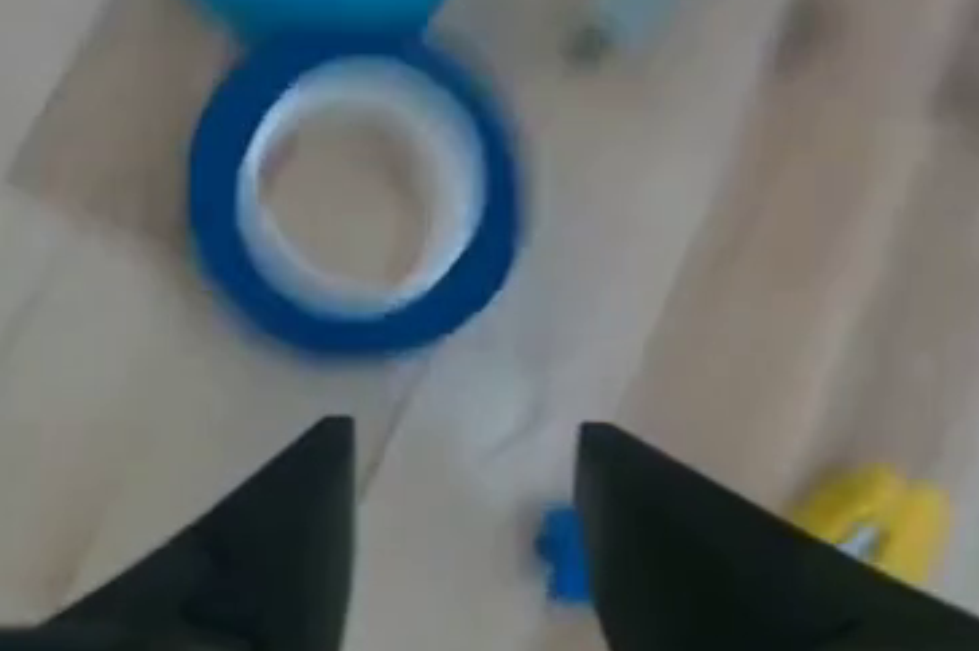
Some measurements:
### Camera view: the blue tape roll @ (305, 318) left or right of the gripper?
Left, as far as I can tell.

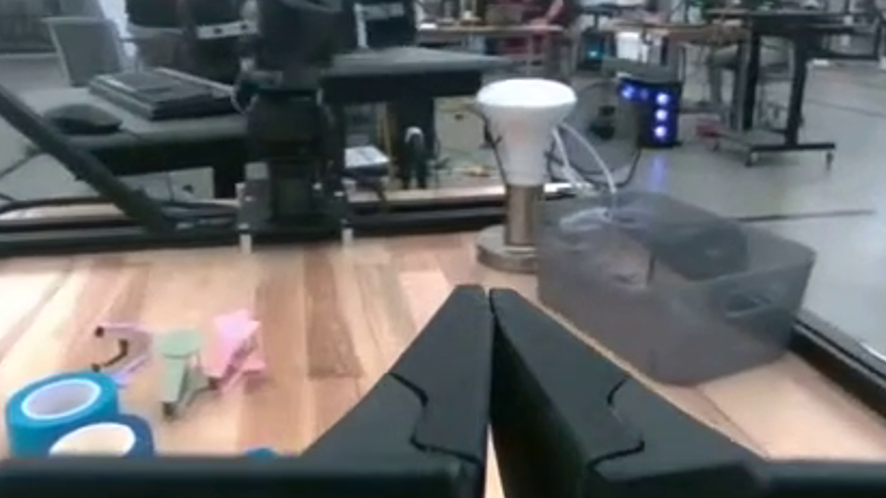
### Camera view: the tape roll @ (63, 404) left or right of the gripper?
Left, as far as I can tell.

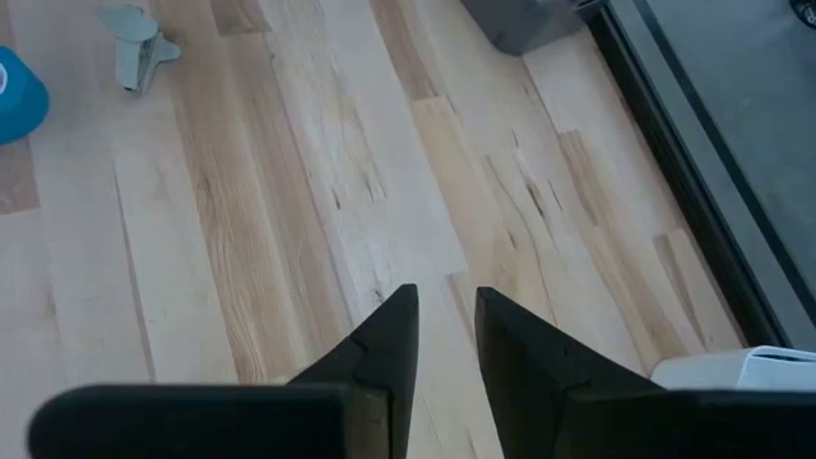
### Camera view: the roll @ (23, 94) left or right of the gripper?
Left, as far as I can tell.

